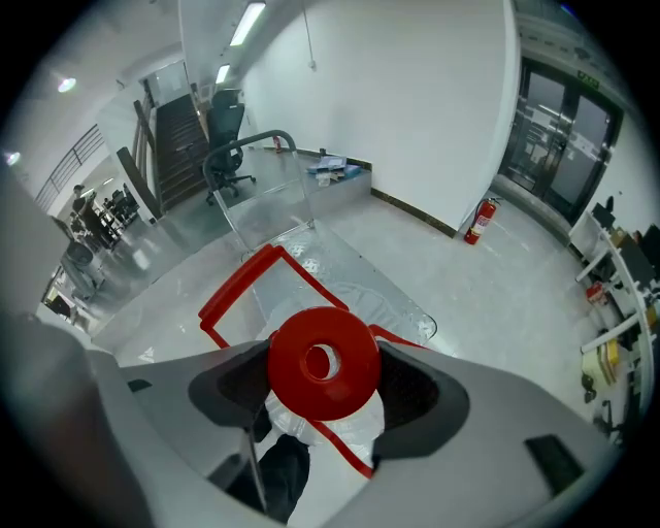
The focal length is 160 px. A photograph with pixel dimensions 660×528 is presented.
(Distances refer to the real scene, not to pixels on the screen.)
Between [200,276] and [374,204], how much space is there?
1.801m

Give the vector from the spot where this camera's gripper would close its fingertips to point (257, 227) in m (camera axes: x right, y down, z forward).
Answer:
(-0.432, -0.298, 0.796)

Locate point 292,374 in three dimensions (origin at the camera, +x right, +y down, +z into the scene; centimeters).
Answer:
(-1.8, 5.5, 7.0)

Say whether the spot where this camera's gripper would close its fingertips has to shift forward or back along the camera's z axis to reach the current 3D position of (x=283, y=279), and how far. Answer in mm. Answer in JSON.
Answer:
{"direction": "forward", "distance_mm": 737}

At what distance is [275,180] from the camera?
1.693 meters

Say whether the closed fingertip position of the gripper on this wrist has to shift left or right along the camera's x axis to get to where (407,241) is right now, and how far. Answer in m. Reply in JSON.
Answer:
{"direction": "right", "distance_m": 0.662}

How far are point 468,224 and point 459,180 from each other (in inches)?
25.19

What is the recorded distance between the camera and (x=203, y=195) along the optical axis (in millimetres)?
1754

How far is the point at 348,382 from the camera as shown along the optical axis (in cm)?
6.9

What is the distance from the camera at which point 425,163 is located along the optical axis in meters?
1.031

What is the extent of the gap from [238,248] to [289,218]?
52.4 centimetres

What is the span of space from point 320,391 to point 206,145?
3895 mm

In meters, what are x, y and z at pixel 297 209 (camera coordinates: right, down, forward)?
(-0.208, -0.388, 1.012)

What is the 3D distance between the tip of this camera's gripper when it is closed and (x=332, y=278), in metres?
0.715

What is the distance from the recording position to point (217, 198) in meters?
0.671

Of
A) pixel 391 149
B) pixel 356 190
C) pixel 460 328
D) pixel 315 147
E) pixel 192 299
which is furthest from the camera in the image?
pixel 315 147

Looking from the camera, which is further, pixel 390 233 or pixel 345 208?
pixel 345 208

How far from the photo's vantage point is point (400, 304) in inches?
27.48

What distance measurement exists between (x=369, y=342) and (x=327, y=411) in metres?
0.044

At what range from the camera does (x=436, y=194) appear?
111.0 centimetres

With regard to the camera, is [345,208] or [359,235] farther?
[345,208]

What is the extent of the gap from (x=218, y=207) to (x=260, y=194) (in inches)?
38.74

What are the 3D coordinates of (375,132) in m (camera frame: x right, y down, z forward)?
(0.453, -1.283, 1.183)

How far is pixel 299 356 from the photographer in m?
0.073

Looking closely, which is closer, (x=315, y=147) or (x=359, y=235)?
(x=359, y=235)

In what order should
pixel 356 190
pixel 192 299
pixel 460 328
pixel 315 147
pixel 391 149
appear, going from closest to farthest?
pixel 460 328 < pixel 192 299 < pixel 391 149 < pixel 356 190 < pixel 315 147

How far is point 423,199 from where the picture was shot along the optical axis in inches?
48.77
